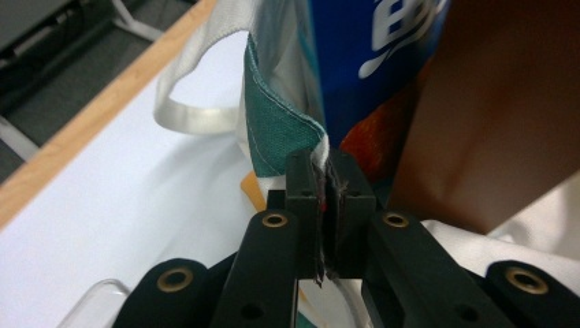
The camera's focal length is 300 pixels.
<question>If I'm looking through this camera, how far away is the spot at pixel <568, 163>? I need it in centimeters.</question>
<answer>8.6 centimeters</answer>
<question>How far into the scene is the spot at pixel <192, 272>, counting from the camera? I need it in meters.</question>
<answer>0.060 meters</answer>
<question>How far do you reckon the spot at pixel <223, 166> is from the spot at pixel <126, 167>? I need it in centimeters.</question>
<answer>9.7 centimeters</answer>
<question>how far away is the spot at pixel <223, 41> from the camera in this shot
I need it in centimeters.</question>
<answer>34.9 centimeters</answer>
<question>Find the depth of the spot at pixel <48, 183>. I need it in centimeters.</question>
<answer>31.0 centimeters</answer>
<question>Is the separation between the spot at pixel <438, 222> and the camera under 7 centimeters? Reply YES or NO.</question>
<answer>NO</answer>
